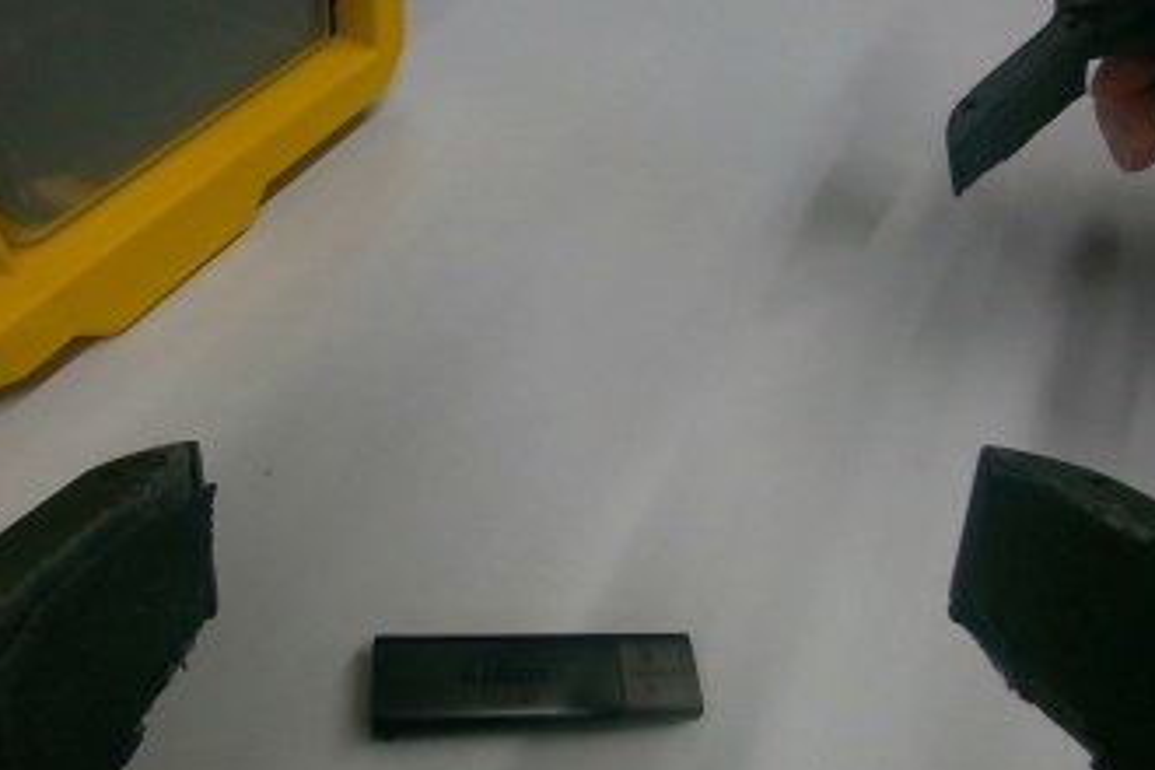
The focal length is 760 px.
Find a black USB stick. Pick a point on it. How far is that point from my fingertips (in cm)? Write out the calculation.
Where the fingertips would meet: pixel (579, 470), depth ≈ 11.4 cm
Black USB stick: pixel (456, 684), depth ≈ 13.9 cm
Forward = object depth - fingertip depth = 13.9 - 11.4 = 2.5 cm
Right of the fingertips ≈ -2.0 cm
Down from the fingertips ≈ 4.1 cm
Distance = √(forward² + right² + down²) = √(2.5² + (-2.0)² + 4.1²) = 5.2 cm
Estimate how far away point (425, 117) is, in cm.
25.3
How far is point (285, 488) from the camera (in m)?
0.169
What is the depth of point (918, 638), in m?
0.165
